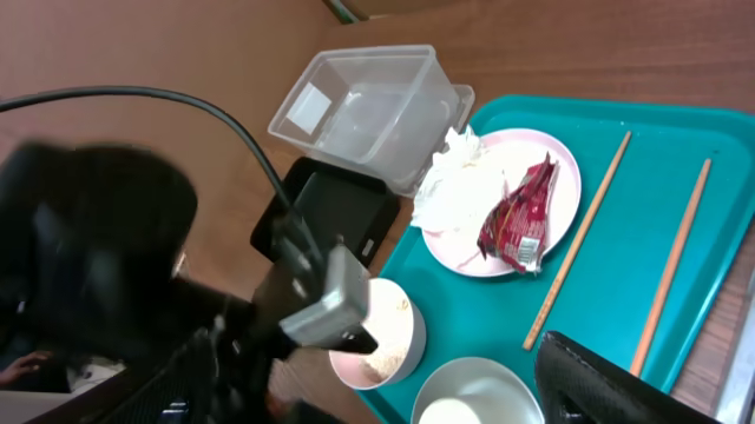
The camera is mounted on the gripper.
Measured against the crumpled napkin @ x=446, y=183, the teal tray @ x=661, y=140 falls to the right in the image.
To place the crumpled napkin @ x=446, y=183 at the small white plate @ x=560, y=164, the robot would have to move it horizontally to the right in the image.
